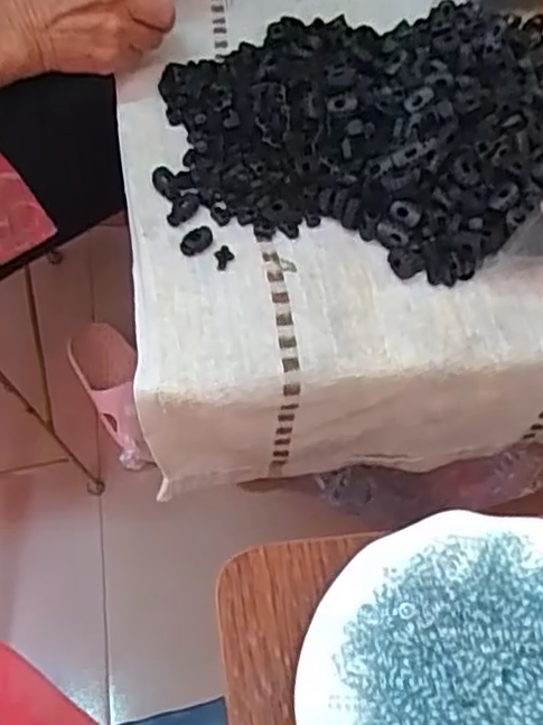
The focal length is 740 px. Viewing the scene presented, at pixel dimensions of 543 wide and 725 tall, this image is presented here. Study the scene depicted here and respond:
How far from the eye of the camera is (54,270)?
1141 millimetres

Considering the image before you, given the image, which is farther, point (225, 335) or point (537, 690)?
point (225, 335)

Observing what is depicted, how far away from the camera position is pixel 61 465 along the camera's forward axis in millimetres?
854

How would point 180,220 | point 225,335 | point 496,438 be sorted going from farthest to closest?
point 496,438
point 180,220
point 225,335

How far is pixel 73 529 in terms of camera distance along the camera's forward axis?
3.044 feet

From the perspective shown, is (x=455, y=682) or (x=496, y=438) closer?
(x=455, y=682)

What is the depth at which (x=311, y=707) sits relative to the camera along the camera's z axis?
1.028ft

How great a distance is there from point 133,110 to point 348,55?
17.1 cm

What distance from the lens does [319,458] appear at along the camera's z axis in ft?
1.832

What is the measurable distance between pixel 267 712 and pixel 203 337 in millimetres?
229

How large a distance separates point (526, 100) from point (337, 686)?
432mm

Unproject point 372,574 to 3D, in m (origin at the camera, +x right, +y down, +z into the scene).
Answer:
(0.047, 0.101, 0.345)

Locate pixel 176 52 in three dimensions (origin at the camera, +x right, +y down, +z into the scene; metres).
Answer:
(-0.077, -0.243, 0.598)

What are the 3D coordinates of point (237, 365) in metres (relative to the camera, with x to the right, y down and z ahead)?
(-0.022, 0.003, 0.461)

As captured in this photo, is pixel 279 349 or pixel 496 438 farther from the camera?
pixel 496 438

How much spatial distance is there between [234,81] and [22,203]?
0.675ft

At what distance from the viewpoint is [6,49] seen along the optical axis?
1.723ft

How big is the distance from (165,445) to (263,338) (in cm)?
10.3

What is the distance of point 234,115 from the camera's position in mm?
554

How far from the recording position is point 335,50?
23.37 inches

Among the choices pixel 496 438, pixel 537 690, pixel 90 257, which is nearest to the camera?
pixel 537 690

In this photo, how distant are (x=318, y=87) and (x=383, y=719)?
1.416 feet

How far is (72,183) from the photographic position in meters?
0.677
